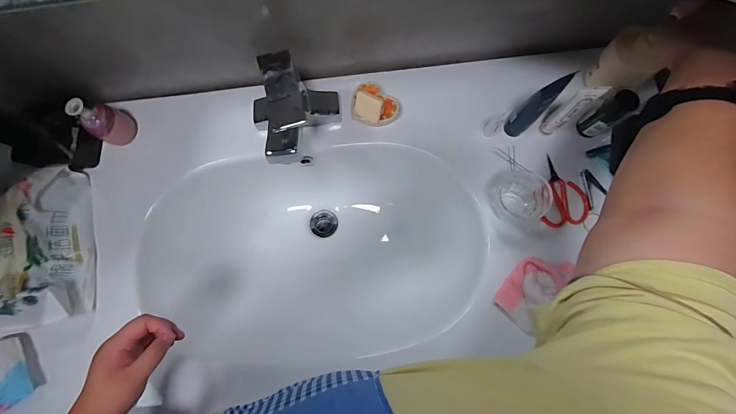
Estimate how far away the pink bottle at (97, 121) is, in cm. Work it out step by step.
Edges: (64, 110), (137, 133)
Real span ≈ 12.3 cm
Span in pixels = √((137 - 64)² + (133 - 110)²) = 77 px
Focal length ≈ 320 px
Distance from the camera = focal length × real span / span in pixels = 320 × 12.3 / 77 = 51.1 cm
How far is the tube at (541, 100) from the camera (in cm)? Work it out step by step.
Edges: (511, 136), (577, 71)
Real span ≈ 13.6 cm
Span in pixels = √((577 - 511)² + (136 - 71)²) = 93 px
Distance from the camera = focal length × real span / span in pixels = 320 × 13.6 / 93 = 46.8 cm
